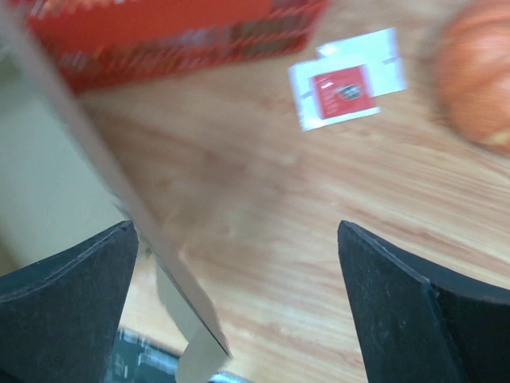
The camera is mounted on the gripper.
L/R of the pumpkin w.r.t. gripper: Right
